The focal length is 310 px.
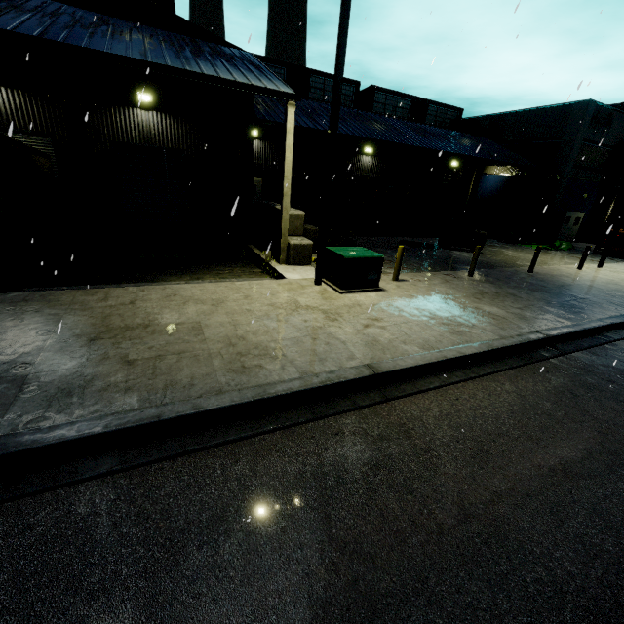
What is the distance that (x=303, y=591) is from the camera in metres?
2.64

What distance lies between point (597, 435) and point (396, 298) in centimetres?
519

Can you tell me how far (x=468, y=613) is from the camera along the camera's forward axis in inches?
102

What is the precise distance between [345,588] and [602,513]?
3.15 metres

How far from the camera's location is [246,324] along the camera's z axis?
6.64 meters

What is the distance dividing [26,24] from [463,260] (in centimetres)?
1757

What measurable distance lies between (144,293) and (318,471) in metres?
6.22

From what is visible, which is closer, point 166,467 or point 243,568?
point 243,568

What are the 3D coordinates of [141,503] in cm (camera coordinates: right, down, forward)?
(-175, 197, 321)

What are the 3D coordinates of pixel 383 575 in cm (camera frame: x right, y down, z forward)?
(64, 237, 280)

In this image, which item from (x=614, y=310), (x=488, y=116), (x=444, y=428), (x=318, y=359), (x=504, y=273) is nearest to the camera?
(x=444, y=428)

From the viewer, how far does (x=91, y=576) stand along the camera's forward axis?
2.61m

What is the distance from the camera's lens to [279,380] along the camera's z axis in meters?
4.86

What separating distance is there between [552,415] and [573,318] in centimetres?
531

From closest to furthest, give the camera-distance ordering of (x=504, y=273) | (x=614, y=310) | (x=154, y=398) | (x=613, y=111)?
(x=154, y=398) < (x=614, y=310) < (x=504, y=273) < (x=613, y=111)

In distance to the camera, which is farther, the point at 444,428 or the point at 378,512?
the point at 444,428

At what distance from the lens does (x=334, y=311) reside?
7.73 metres

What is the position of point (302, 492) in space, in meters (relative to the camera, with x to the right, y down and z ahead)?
(-0.10, 2.01, 3.47)

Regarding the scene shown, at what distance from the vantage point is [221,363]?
205 inches

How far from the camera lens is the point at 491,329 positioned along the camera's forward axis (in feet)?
24.9

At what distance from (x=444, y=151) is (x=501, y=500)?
868 inches

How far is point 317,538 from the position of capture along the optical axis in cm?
304
